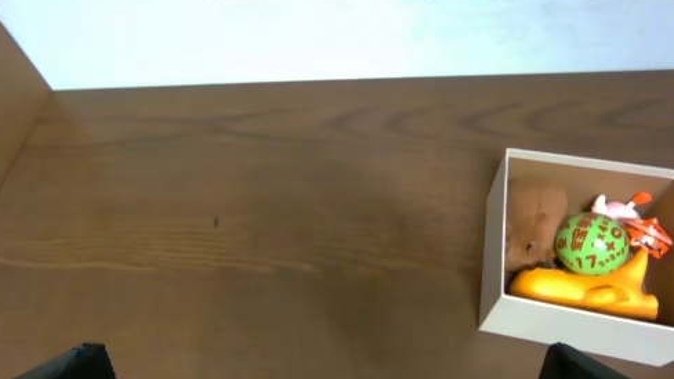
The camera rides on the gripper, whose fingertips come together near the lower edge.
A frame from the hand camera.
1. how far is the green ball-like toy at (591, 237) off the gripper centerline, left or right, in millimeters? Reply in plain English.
To line the gripper up with the green ball-like toy at (591, 237), it needs to move 273 millimeters to the right.
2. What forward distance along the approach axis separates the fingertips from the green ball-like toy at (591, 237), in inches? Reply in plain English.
The approach-axis offset between the TCP and the green ball-like toy at (591, 237) is 12.4 inches.
